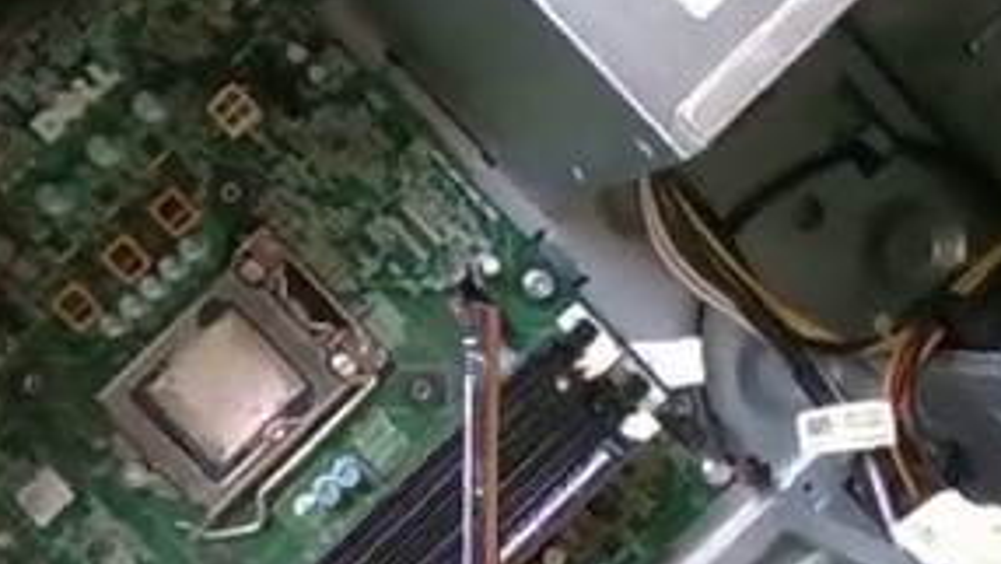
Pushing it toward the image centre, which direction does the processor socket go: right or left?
right
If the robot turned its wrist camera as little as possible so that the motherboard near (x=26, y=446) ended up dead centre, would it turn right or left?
left
